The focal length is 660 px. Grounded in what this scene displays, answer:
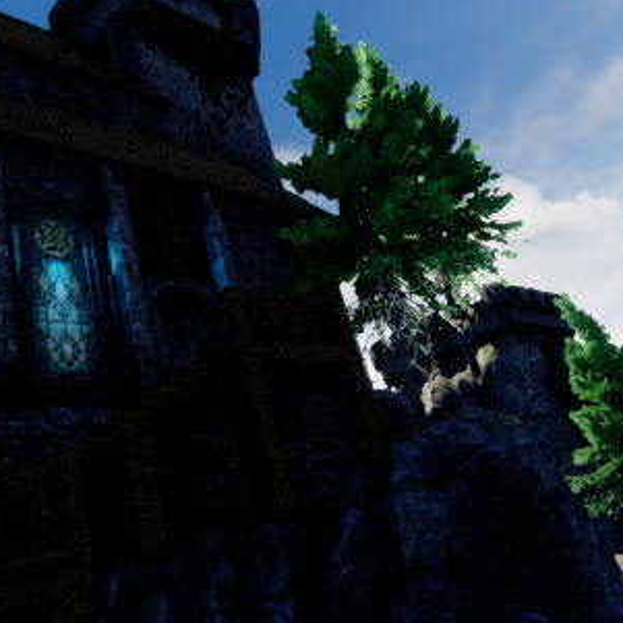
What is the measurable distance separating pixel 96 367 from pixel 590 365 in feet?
72.2

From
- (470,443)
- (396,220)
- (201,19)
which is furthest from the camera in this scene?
(201,19)

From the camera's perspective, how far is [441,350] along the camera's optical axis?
4717 centimetres

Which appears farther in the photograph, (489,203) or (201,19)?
(201,19)

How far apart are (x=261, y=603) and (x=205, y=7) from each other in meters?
24.2

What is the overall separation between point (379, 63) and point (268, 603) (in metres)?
19.8

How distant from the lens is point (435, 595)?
12230 mm

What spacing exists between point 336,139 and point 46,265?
25.2 feet

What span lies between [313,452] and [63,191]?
27.3 feet

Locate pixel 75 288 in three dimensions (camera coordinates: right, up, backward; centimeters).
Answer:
(-502, 53, -1377)

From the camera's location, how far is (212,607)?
1039 centimetres

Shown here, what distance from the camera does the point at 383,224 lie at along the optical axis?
16.7 metres

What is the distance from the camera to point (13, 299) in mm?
12555

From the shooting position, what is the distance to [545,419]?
4243 centimetres

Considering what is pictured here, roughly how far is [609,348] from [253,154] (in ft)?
54.4

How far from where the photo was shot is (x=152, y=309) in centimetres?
1465

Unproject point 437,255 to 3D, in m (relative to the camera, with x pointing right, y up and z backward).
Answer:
(2.86, 1.36, -15.33)

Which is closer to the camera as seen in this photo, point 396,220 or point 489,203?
point 396,220

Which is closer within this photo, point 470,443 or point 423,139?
point 470,443

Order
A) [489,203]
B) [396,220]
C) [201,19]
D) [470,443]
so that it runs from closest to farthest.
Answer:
[470,443], [396,220], [489,203], [201,19]

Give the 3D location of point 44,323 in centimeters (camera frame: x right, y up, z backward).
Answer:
(-531, -20, -1291)

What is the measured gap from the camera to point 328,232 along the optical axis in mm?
16631

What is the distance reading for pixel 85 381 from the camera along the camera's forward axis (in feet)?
42.0
